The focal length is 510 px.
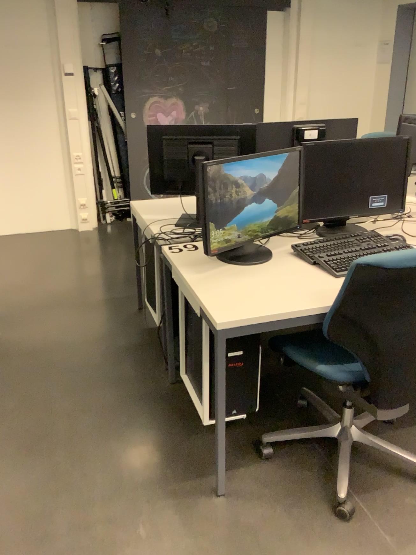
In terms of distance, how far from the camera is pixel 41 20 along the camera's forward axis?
4.30 metres

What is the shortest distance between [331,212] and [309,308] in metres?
0.77

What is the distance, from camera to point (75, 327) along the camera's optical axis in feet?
10.3

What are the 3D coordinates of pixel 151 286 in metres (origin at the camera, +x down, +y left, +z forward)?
(0.05, 0.32, 2.94)

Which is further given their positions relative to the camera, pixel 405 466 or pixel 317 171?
pixel 317 171

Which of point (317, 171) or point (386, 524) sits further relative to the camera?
point (317, 171)

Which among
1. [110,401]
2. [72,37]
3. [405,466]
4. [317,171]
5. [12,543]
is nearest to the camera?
[12,543]

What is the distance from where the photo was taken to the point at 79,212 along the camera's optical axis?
494 cm

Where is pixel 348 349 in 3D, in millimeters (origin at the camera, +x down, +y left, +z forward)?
(248, -486, 1779)

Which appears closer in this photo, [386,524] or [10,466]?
[386,524]

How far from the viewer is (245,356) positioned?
2.05 meters

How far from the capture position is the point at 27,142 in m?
4.64

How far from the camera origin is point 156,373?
8.76 feet

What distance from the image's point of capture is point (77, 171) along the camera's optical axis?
15.7 feet

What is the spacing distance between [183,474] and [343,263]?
3.49ft

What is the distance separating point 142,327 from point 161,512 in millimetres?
1390

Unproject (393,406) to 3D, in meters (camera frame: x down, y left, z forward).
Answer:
(0.46, -0.66, 1.84)

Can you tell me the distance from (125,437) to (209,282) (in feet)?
2.65

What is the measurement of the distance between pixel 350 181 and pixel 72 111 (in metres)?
3.09

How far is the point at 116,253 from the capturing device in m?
4.36

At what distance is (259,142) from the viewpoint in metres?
2.59

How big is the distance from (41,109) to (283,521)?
4031mm

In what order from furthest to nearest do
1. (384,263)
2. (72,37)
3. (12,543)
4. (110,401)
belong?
(72,37) > (110,401) > (12,543) > (384,263)
